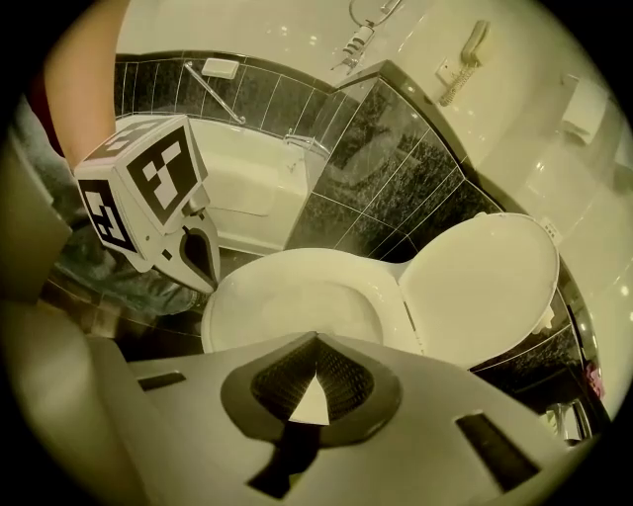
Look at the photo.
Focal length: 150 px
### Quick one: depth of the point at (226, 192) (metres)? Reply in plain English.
In camera coordinates, the point at (226, 192) has a depth of 0.500 metres.

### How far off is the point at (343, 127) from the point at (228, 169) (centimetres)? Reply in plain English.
The segment joining the point at (228, 169) and the point at (343, 127) has a length of 42.0 centimetres.

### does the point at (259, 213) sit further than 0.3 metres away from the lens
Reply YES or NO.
YES

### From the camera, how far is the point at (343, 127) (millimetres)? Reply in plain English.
The point at (343, 127) is at a depth of 347 millimetres.

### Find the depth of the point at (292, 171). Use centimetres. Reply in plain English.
The depth of the point at (292, 171) is 62.6 centimetres.

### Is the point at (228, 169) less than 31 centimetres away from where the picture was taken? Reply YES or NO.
NO

